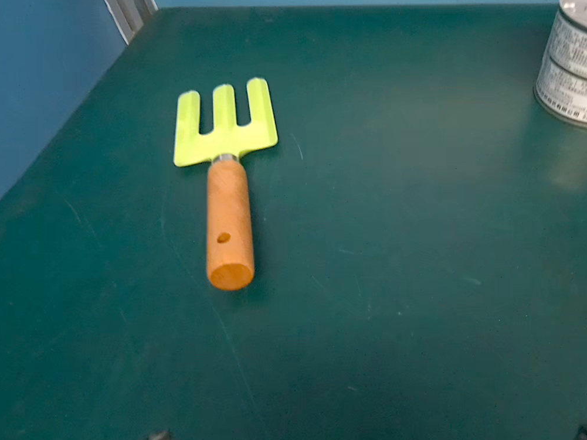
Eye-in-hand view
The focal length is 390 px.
At what distance from the camera does pixel <34, 365> appear?
About 23 centimetres
Are the camera and pixel <200, 71> separated by more than 22 centimetres? (yes/no)
Yes
How far is it from pixel <205, 113> over to the green garden fork at <224, 170>?
About 9 centimetres
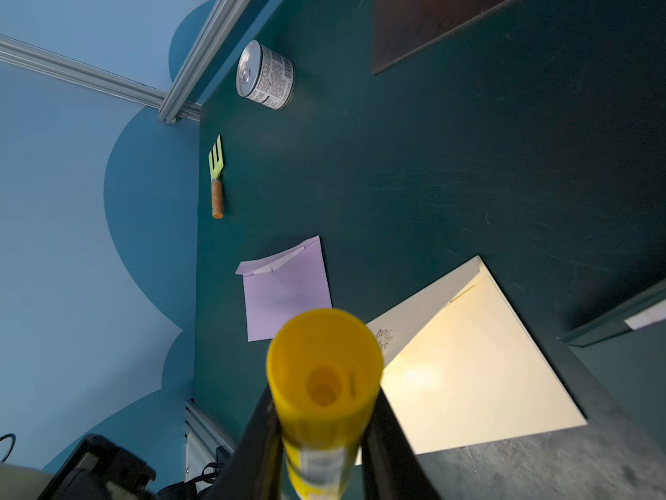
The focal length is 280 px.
At what distance from the camera does the purple envelope at <285, 294> appear?
About 41 centimetres
Are the camera and pixel <550, 82> separated by more than 9 centimetres? (yes/no)
Yes
How far is it from the purple envelope at <285, 294> over to pixel <550, 82>?
About 35 centimetres
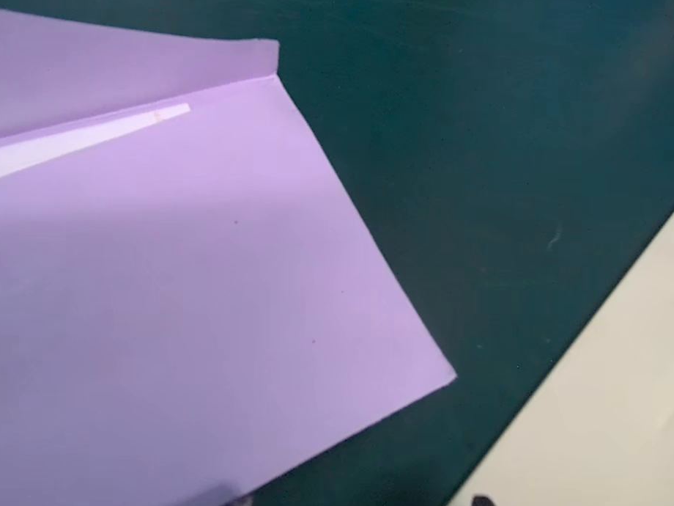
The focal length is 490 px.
At what distance from the camera does pixel <643, 446> appear?
About 11 centimetres
Are the camera and pixel <130, 320> separated by more than 8 centimetres? (yes/no)
Yes
How far is it from pixel <269, 463> over to pixel <92, 47>?
About 10 centimetres
